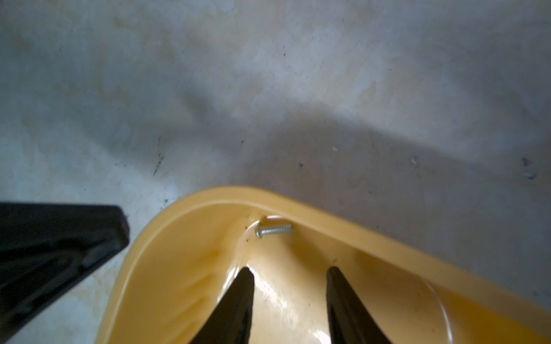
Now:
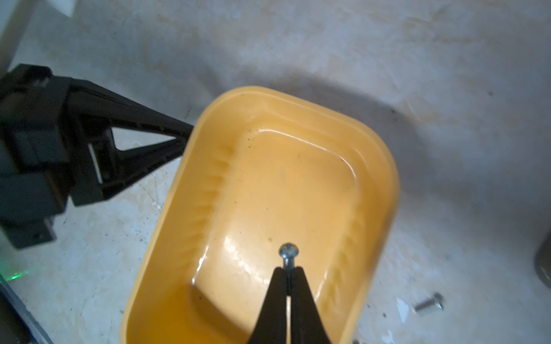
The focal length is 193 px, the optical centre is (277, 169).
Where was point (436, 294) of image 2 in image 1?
out of view
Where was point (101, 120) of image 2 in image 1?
moved
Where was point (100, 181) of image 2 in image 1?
moved
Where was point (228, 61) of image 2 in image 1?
[216, 80]
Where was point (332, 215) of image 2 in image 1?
out of view
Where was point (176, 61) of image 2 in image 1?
[140, 84]
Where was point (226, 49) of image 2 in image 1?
[212, 62]
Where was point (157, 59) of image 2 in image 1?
[114, 83]
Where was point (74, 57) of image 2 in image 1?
[11, 87]
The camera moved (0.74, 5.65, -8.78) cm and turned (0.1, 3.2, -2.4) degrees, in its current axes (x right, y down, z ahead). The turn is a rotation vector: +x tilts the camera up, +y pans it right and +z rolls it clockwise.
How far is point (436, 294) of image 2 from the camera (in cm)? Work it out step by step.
Same point in image 1: out of view, so can't triangulate
Depth ≈ 18.0 cm
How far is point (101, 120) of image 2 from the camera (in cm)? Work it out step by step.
Same point in image 1: it moved, so can't triangulate
Depth ≈ 12.0 cm
